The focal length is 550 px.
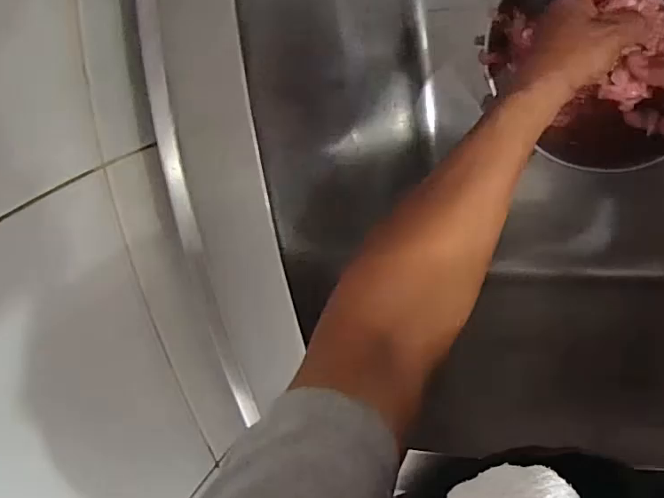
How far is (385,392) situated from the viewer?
0.32m

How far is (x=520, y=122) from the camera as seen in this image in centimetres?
35.4

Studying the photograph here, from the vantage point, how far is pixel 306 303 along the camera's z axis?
1.349ft

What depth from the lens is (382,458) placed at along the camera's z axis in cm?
25.9

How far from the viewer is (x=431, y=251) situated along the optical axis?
1.126 feet

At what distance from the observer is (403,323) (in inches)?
12.88

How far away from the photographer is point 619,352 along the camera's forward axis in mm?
471

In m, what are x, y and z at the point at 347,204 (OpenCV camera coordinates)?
(0.012, -0.036, 0.449)

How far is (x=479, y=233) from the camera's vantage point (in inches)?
13.99

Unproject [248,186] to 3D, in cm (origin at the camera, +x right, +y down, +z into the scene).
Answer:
(-6.0, -4.3, 37.6)

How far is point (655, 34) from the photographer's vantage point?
1.164ft
